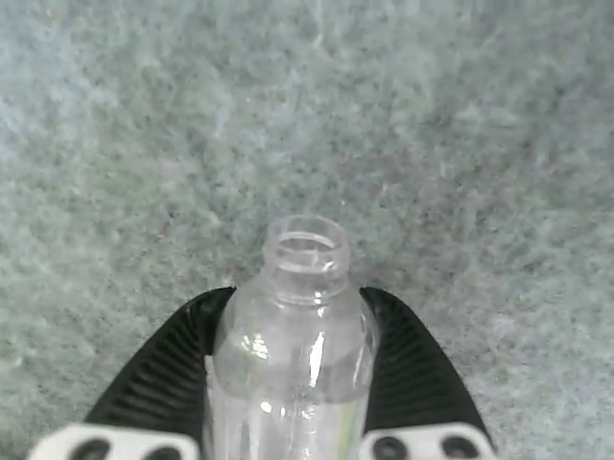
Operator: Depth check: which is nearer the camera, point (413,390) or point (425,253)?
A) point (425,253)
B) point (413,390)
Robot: B)
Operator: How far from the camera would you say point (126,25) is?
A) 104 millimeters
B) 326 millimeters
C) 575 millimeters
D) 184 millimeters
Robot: A)
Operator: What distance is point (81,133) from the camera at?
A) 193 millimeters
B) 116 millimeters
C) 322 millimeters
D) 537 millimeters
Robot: B)
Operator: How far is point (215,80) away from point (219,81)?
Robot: 1 millimeter.
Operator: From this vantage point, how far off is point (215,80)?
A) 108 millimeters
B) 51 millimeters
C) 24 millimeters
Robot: A)
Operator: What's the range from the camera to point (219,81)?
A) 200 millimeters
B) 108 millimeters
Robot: B)
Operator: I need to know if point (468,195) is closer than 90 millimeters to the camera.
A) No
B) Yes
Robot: A)
